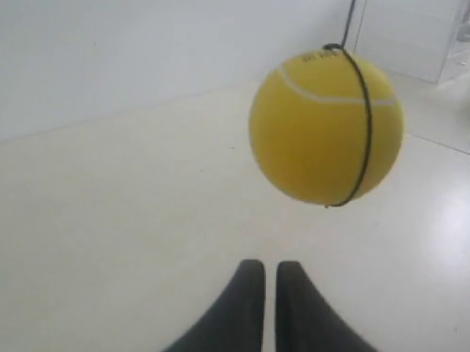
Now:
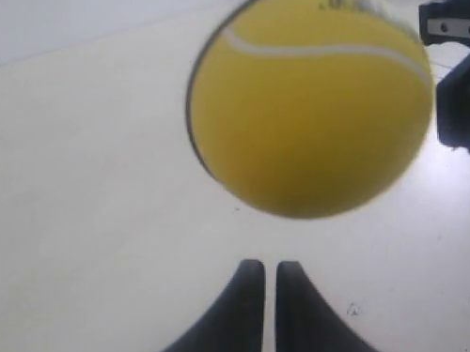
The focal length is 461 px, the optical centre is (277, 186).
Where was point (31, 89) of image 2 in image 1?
[72, 157]
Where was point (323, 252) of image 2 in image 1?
hidden
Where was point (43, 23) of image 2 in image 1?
[89, 97]
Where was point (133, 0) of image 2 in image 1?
[172, 79]
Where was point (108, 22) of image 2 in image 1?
[147, 98]
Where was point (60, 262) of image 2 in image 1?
[86, 328]
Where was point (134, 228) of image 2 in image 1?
[159, 298]
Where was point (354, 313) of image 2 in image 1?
out of view
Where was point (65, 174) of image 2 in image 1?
[97, 240]
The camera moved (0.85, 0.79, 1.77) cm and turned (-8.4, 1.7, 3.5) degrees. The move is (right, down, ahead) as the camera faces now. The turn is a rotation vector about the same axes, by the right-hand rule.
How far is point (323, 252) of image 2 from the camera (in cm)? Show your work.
Same point in image 1: hidden, so can't triangulate
Estimated depth ≈ 34.1 cm
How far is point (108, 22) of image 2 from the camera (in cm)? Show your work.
Same point in image 1: (147, 98)
Lens distortion: small
With the camera's turn undone = (147, 98) rotated by (8.4, -1.7, -3.5) degrees = (119, 33)
Disparity in x = 119 − 108 = 11 px
Pixels from centre = 119 − 277 = -158 px
Depth = (focal length × move right − pixels from centre × move ahead) ÷ disparity = (461 × 0.85 − (-158) × 1.77) ÷ 11 = (391.85 − (-279.66)) ÷ 11 = 671.51 ÷ 11 = 61.0 cm
